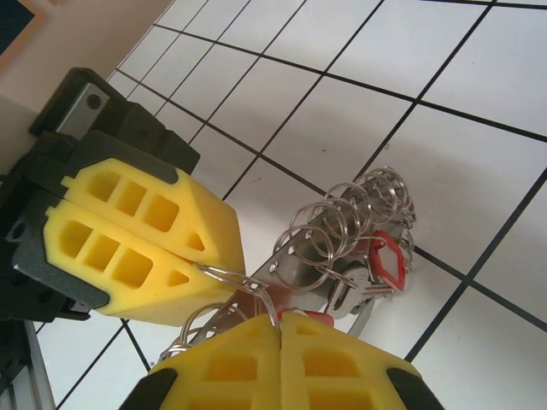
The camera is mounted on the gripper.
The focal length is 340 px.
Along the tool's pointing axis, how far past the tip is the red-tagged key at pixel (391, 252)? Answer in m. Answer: 0.069 metres more.
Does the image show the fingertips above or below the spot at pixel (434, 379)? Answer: The fingertips appear above the spot at pixel (434, 379) in the image.
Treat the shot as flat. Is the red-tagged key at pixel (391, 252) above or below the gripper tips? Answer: The red-tagged key at pixel (391, 252) appears above the gripper tips in the shot.
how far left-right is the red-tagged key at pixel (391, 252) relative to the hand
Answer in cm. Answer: 5.5 centimetres to the right to line up with the red-tagged key at pixel (391, 252).
